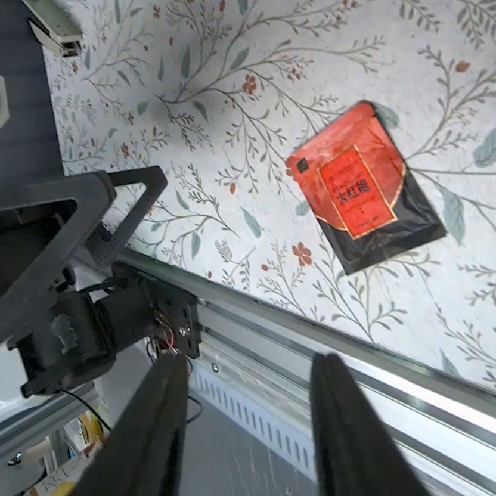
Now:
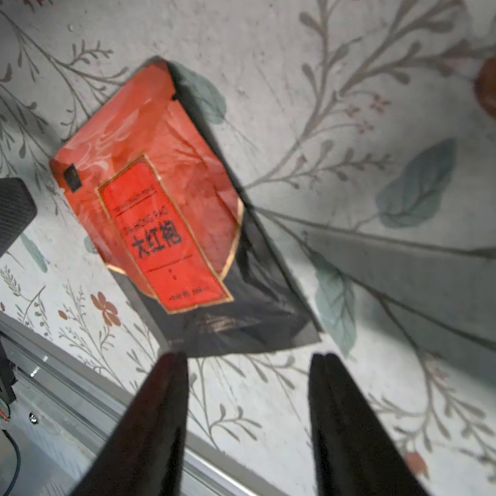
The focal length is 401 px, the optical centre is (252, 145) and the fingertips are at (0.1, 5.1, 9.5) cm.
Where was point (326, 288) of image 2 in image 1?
[448, 206]
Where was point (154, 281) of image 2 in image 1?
[347, 218]
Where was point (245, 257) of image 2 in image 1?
[405, 194]
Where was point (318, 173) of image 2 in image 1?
[445, 146]
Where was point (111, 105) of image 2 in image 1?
[335, 124]
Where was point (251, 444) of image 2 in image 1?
[399, 328]
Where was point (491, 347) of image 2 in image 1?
out of view
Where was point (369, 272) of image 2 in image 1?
[470, 191]
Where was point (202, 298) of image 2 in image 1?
[377, 222]
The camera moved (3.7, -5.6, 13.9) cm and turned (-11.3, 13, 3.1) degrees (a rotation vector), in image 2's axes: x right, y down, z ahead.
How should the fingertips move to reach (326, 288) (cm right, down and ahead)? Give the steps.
In image 1: (448, 206)
Lens distortion: small
With the camera's turn undone = (448, 206) rotated by (11.3, -13, -3.1) degrees = (344, 117)
Disparity in y = 117 − 288 = -171 px
Pixels from centre = 117 − 145 = -28 px
Depth = (focal length × move down − pixels from centre × move ahead) / disparity = (401 × (-5.6) − (-28) × 13.9) / (-171) = (-2245.6 − (-389.2)) / (-171) = -1856.4 / (-171) = 10.9 cm
Right of the camera ≈ 2.0 cm
Down from the camera ≈ 3.6 cm
Offset = (right, down, depth) − fingertips = (2.0, 3.6, 10.9) − (0.1, 5.1, 9.5) = (1.9, -1.5, 1.4) cm
Is that point where the fingertips would close? no
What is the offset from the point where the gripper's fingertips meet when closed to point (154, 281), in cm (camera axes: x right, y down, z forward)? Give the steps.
In image 1: (347, 218)
Lens distortion: small
With the camera's turn undone = (347, 218) rotated by (11.3, -13, -3.1) degrees = (255, 134)
Disparity in y = 134 − 281 = -147 px
Pixels from centre = 134 − 145 = -11 px
Depth = (focal length × move down − pixels from centre × move ahead) / disparity = (401 × (-5.6) − (-11) × 13.9) / (-147) = (-2245.6 − (-152.9)) / (-147) = -2092.7 / (-147) = 14.2 cm
Right of the camera ≈ -3.5 cm
Down from the camera ≈ 4.5 cm
Offset = (right, down, depth) − fingertips = (-3.5, 4.5, 14.2) − (0.1, 5.1, 9.5) = (-3.6, -0.6, 4.7) cm
Is that point where the fingertips would close? no
